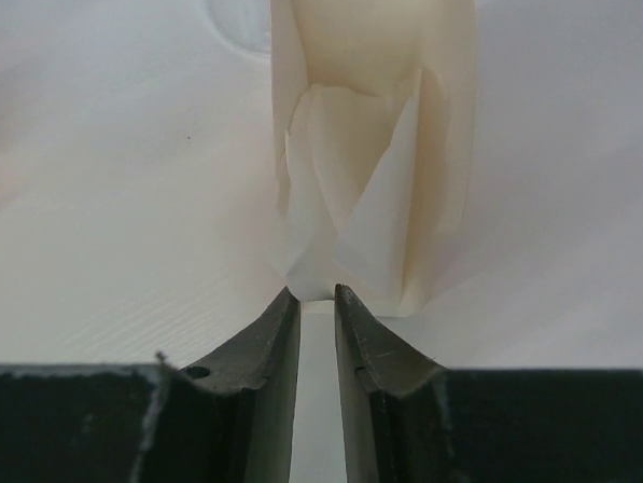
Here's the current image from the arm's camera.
Query: Distance from the surface at (167, 214) to the surface at (80, 240)?
Result: 4.9 centimeters.
Query: Not the pixel distance, the real one: how far is the surface at (485, 43) from the surface at (574, 298)?
Result: 16.0 centimeters.
Query: the camera and the surface at (367, 376) less than 3.7 centimeters apart?
Result: No.
Query: Can you tell how far the surface at (167, 214) is from the camera?
Result: 23.2 centimeters.
